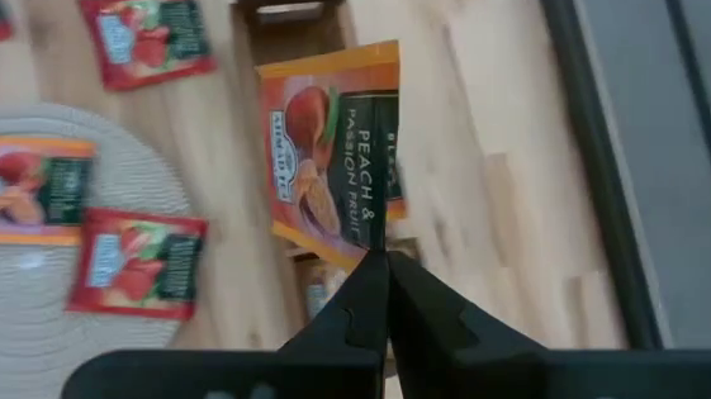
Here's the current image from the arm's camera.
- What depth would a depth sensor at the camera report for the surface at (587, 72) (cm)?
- The range from the camera to the surface at (587, 72) is 35.7 cm.
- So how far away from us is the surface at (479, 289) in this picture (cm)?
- The camera is separated from the surface at (479, 289) by 33.1 cm.
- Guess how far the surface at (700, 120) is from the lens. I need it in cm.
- Seen from the camera, the surface at (700, 120) lies at a depth of 152.8 cm.
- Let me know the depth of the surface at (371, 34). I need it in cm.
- The surface at (371, 34) appears at a camera distance of 32.5 cm.
